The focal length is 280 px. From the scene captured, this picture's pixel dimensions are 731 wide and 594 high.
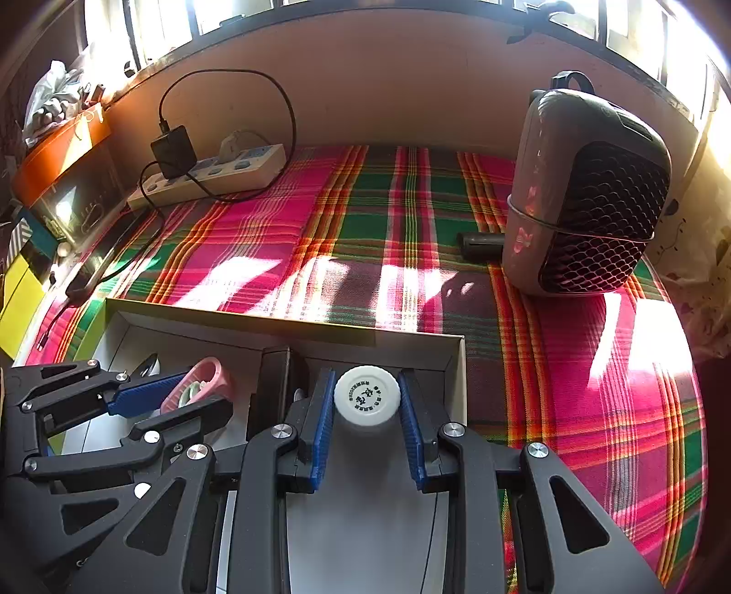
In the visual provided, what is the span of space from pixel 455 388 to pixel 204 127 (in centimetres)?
46.8

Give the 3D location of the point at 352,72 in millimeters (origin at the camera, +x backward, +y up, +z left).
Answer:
(-254, 284, 13)

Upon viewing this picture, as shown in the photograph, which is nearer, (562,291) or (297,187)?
(562,291)

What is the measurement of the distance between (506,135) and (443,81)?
109 millimetres

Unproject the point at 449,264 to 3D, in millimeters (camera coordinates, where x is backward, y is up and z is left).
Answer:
(-188, 29, -60)

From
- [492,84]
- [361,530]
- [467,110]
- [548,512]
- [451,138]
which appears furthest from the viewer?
[451,138]

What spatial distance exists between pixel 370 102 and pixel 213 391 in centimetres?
35.1

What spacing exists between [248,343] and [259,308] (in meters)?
0.034

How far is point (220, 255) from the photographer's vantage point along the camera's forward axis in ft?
0.687

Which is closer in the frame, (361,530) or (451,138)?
(361,530)

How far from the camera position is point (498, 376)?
13.6 centimetres

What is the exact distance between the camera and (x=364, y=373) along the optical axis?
0.112 metres

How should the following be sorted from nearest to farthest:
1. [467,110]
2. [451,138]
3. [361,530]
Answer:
[361,530] < [467,110] < [451,138]

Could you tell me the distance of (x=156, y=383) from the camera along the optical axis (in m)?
0.111

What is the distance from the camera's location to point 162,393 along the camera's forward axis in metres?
0.115

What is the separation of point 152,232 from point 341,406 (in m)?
0.313

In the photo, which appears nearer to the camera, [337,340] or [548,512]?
[548,512]

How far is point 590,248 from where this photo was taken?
116 mm

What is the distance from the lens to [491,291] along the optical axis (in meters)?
0.171

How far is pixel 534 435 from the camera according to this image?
113 millimetres

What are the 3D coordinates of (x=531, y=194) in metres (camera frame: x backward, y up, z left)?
(-0.118, 0.057, -0.086)

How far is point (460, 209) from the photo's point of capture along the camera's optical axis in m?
0.229

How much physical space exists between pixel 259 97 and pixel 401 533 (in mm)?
458
